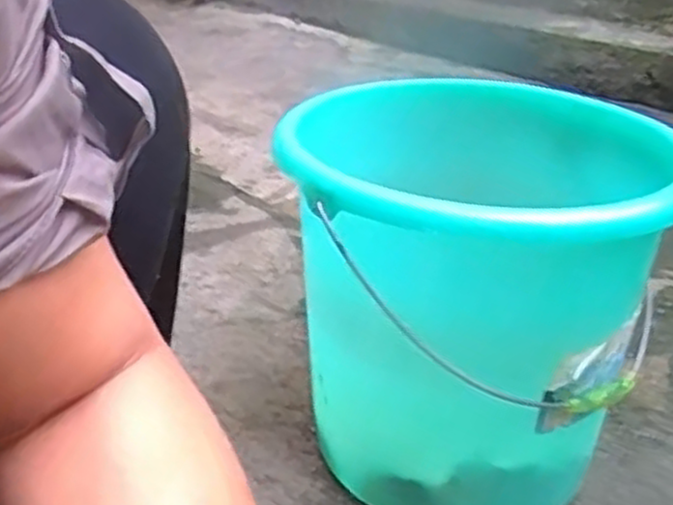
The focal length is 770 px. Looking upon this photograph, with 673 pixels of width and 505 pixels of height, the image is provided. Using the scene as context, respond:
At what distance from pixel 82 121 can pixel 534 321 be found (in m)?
0.373

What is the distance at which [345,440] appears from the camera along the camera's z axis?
69.9cm

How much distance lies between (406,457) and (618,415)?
0.308 m

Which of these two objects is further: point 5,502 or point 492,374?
point 492,374

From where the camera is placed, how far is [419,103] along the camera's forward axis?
81.8 centimetres

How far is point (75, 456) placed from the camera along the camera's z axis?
0.287m

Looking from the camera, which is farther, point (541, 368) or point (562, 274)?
point (541, 368)

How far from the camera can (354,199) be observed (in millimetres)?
534

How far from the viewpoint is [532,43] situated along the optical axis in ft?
6.794

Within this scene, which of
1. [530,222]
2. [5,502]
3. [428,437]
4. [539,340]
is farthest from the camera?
[428,437]

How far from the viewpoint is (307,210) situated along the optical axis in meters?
0.581

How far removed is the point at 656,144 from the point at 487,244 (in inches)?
9.67

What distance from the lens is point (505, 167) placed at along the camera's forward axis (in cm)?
78.5

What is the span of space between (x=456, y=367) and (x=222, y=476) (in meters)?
0.288

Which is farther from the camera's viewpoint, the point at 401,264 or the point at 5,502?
the point at 401,264

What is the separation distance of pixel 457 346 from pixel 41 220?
1.224ft

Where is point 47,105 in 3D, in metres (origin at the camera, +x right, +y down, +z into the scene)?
(-0.092, -0.047, 0.243)

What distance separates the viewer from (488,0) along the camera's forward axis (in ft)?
8.258

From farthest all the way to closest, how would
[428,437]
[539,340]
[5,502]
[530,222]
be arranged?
[428,437] > [539,340] > [530,222] > [5,502]

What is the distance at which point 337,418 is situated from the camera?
2.288 feet

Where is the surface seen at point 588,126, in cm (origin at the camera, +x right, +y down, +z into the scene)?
(23.2, -11.7, 71.4)

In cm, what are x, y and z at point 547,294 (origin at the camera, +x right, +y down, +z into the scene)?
(14.4, 2.8, 53.5)

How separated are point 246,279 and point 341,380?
0.458 m
